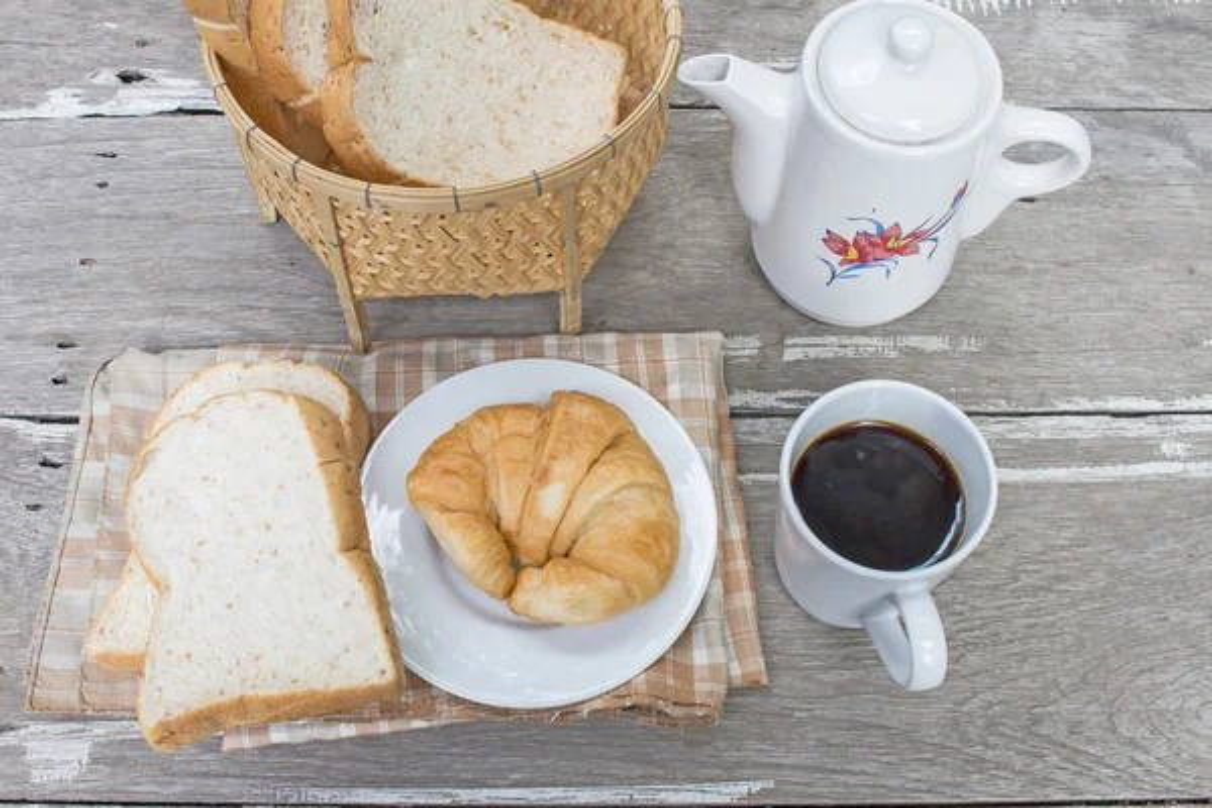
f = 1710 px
In the real scene, the beige cloth napkin at (x=384, y=394) and the white plate at (x=483, y=623) are separated by 12.8cm, point to point.
The distance from the croissant at (x=552, y=508) to the white coffee cup at (x=867, y=586) is 12.8cm.
Measured from the camera, the croissant is 68.5cm away.
The photo places the slice of white bread at (x=255, y=572) at a depth of 69.2cm.
The slice of white bread at (x=255, y=572) lies at a distance from the point at (x=316, y=508) of about 3.5cm.
Out of the white coffee cup and the beige cloth napkin, closest to the camera is the white coffee cup.
Along the camera's viewing axis, the white plate is 69.7cm out.
